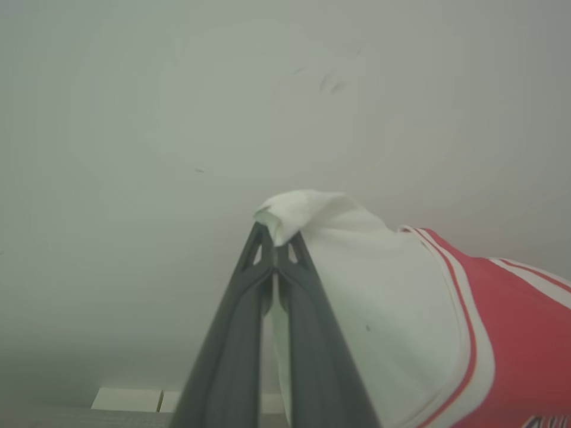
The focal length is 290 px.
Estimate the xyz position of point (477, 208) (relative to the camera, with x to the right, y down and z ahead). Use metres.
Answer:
(0.206, -0.005, 0.306)

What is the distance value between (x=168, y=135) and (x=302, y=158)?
12.8 centimetres

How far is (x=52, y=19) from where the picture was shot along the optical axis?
0.744 ft

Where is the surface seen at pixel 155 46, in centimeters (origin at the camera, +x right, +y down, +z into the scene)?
(-11.0, -14.1, 23.7)

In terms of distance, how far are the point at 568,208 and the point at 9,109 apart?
1.911 feet

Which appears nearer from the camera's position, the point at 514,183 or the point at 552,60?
the point at 552,60

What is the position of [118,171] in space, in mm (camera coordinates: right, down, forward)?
(-164, -42, 284)

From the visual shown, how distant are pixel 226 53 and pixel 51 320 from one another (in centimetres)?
40.3

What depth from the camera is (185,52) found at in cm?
24.0

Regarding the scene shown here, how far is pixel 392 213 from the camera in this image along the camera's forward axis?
1.004 ft

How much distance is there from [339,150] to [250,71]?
0.107 metres

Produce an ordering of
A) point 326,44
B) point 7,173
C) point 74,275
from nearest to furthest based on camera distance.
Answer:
1. point 326,44
2. point 7,173
3. point 74,275

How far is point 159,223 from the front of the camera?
309mm

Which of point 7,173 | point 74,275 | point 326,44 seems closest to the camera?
point 326,44

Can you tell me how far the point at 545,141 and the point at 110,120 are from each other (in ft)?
1.387

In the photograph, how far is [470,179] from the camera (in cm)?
29.2

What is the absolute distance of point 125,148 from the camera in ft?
0.898

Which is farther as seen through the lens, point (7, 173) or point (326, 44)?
point (7, 173)

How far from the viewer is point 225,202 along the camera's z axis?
299mm

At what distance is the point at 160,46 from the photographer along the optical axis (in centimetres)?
23.8

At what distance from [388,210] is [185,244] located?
222 millimetres

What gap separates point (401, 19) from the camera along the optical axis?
0.762ft
